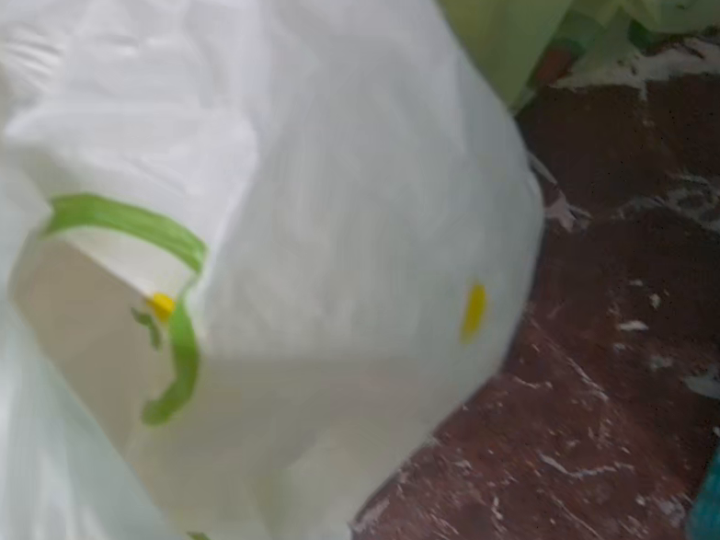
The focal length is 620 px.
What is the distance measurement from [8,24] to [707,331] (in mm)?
305

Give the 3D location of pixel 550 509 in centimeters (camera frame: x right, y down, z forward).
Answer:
(8.0, 9.8, 29.4)

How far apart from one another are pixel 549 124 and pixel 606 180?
3.5 centimetres

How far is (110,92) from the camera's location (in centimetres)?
6.9

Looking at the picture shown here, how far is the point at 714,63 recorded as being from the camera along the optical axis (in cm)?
31.4

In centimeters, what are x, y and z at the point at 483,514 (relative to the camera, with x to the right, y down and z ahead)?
(5.2, 10.2, 29.5)

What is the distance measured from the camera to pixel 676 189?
308mm

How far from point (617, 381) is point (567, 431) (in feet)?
0.099

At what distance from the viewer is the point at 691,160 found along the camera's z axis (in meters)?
0.310

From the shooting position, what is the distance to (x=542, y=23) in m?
0.242

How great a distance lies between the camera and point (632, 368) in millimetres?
300

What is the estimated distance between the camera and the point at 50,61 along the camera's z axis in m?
0.067

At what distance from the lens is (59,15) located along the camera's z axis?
6.6 cm

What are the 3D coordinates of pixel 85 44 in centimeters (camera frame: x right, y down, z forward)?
(-3.2, -2.5, 6.7)

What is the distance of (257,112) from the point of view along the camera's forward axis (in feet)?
0.232
